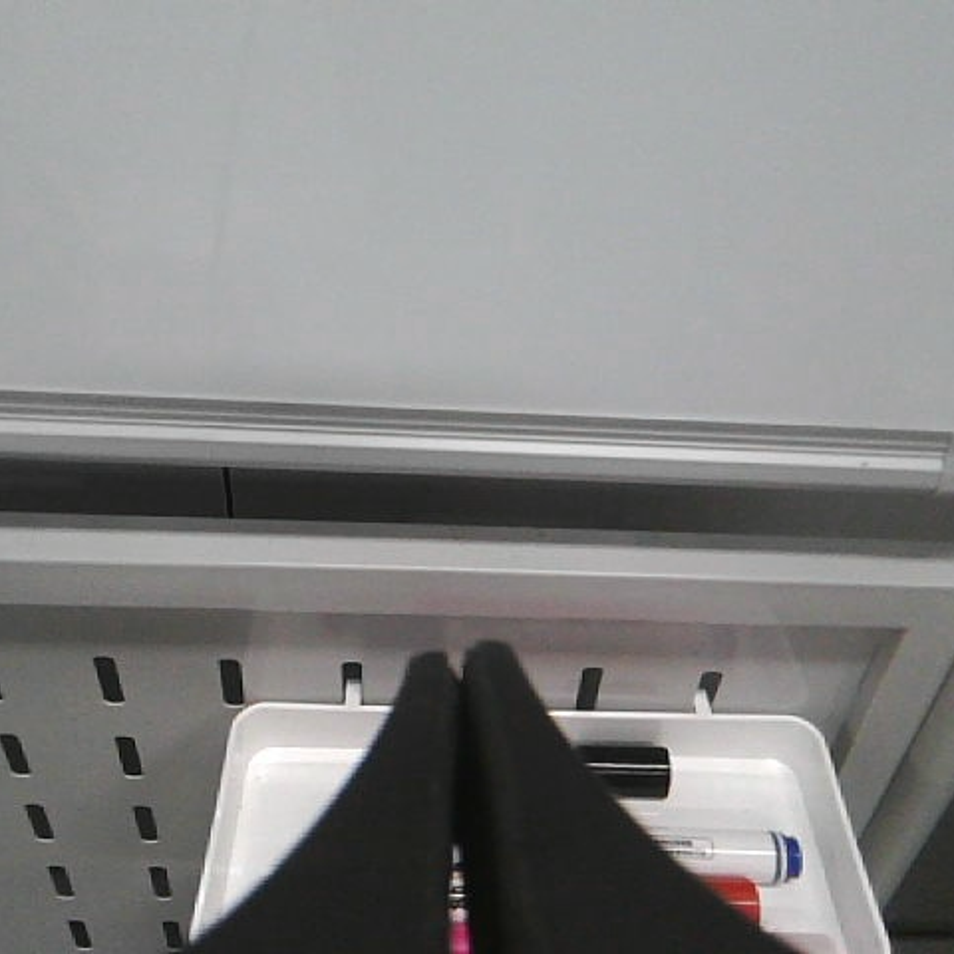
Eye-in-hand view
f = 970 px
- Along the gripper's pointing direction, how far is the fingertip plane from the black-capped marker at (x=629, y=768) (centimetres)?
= 16.2
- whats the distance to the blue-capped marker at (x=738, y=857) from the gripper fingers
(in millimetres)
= 216
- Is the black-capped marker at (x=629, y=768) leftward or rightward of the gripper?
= right
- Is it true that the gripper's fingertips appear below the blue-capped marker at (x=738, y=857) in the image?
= no
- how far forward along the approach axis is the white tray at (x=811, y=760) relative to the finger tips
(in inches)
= 6.4
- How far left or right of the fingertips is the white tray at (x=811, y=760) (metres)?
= right: 0.114
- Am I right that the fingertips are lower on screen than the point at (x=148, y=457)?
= yes
